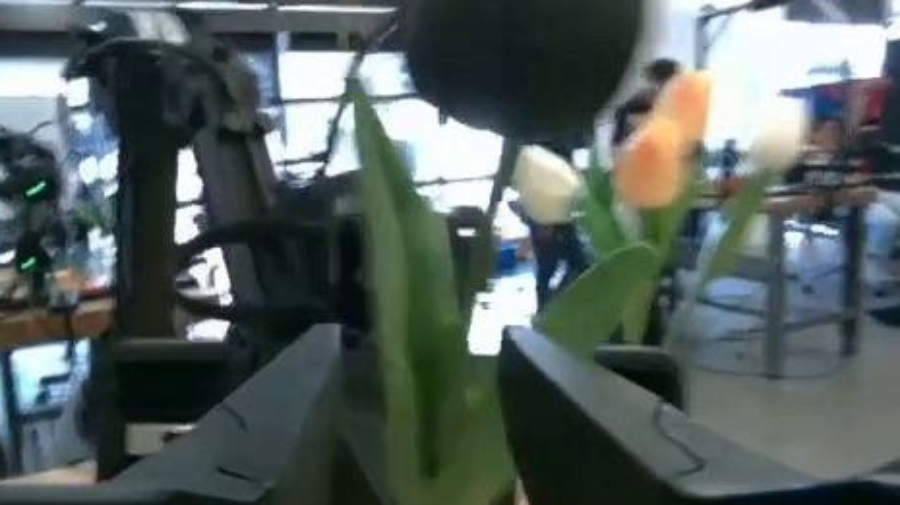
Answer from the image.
Operator: How far am I from the white tulip at column 779, row 138, measured at the fingertips in meters?
Robot: Around 0.371 m
Operator: Does the TCP fall short of the peach tulip at column 651, row 171 after 0.11 m along its heading?
Robot: Yes
Operator: In order to align with the peach tulip at column 651, row 171, should the arm translate left or right?
Robot: Right
